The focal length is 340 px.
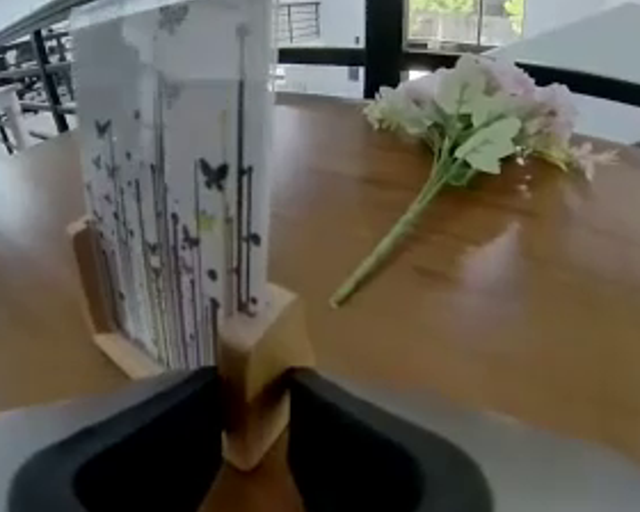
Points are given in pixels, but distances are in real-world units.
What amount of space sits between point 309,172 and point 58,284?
204 millimetres

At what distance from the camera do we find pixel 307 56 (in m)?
0.516

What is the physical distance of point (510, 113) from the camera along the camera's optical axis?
25.1cm

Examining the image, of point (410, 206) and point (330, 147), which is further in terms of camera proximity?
point (330, 147)

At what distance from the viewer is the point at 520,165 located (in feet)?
0.916

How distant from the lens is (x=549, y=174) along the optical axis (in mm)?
267

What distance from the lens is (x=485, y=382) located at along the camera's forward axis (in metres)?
0.135

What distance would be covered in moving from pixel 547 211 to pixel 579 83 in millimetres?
293

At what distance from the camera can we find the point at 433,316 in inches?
6.39

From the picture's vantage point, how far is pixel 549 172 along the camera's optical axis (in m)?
0.269

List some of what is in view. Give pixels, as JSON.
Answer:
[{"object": "card stand", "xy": [181, 179]}]

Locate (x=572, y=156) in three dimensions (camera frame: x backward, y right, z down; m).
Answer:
(-0.265, 0.222, -0.077)

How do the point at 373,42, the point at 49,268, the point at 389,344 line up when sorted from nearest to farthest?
1. the point at 389,344
2. the point at 49,268
3. the point at 373,42

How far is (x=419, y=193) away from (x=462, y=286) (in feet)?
0.308

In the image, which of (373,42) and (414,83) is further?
(373,42)

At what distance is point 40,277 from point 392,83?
504 mm

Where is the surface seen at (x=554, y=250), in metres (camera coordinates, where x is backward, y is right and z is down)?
(-0.194, 0.141, 0.001)

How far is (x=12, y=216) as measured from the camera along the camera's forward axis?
0.238 metres
